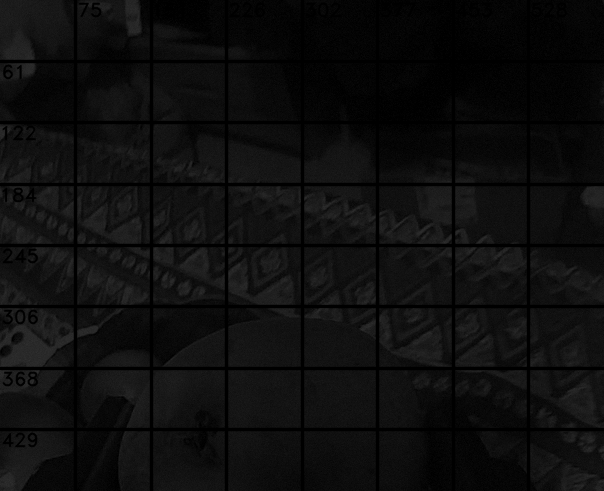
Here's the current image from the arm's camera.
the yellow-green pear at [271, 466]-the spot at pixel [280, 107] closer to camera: yellow-green pear at [271, 466]
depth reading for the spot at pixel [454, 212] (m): 0.674
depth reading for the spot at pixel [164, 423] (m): 0.094
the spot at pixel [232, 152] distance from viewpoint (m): 0.994
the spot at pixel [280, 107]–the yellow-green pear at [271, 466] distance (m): 0.802
